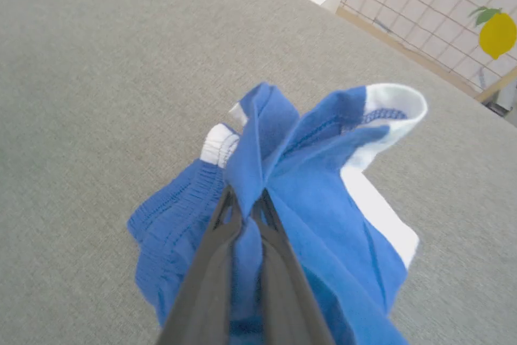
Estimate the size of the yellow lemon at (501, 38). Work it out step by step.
True size ≈ 8.2 cm
Edges: (486, 22), (511, 48)
Size in pixels = √((511 − 486)² + (48 − 22)²) = 36 px
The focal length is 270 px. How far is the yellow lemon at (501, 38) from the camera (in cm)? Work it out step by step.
Distance = focal length × true size / size in pixels = 270 × 8.2 / 36 = 61.5 cm
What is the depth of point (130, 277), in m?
0.183
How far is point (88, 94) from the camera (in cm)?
23.9
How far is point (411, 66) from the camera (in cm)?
29.8
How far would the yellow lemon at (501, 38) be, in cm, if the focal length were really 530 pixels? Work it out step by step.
Distance = focal length × true size / size in pixels = 530 × 8.2 / 36 = 120.7 cm
